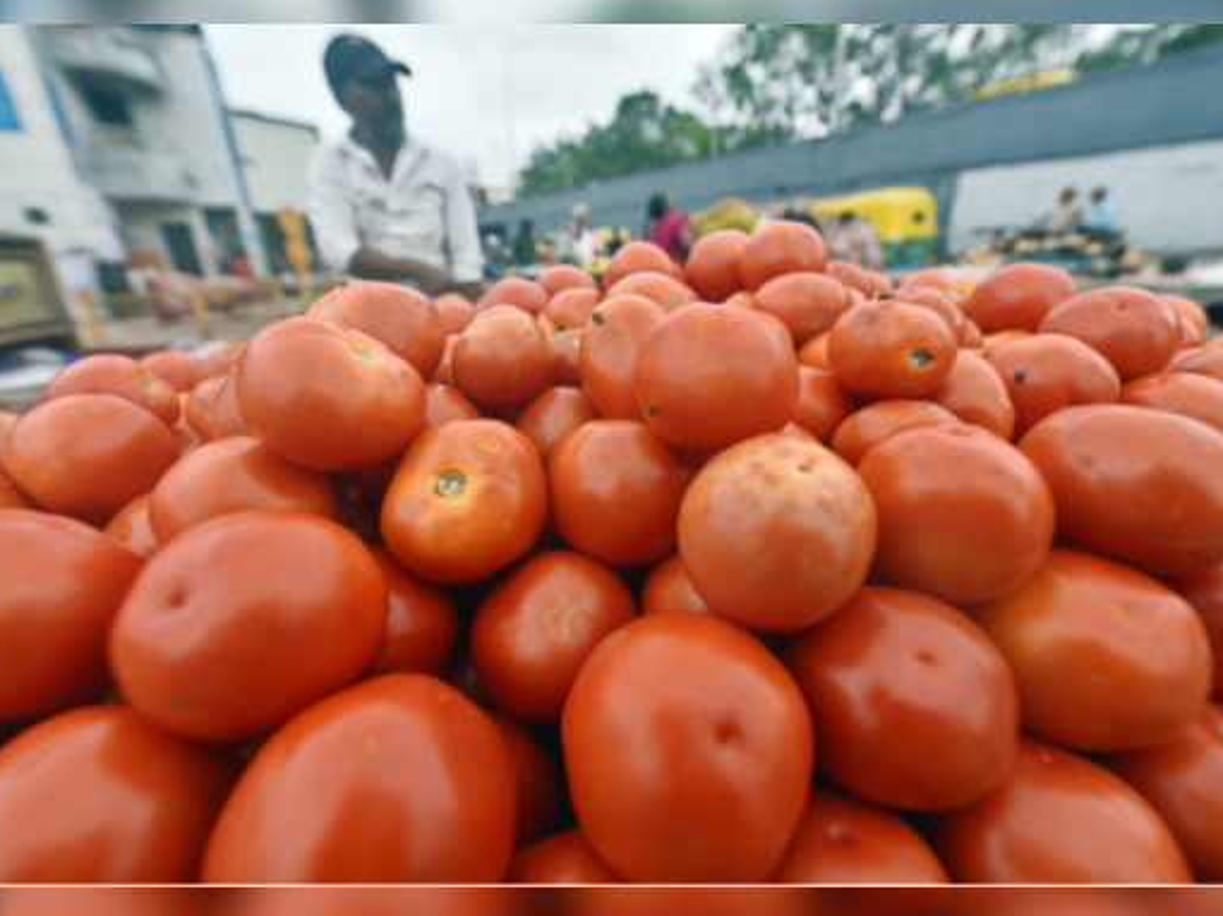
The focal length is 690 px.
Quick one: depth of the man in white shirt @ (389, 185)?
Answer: 200.2 centimeters
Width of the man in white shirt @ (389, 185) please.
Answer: 44.2 centimeters
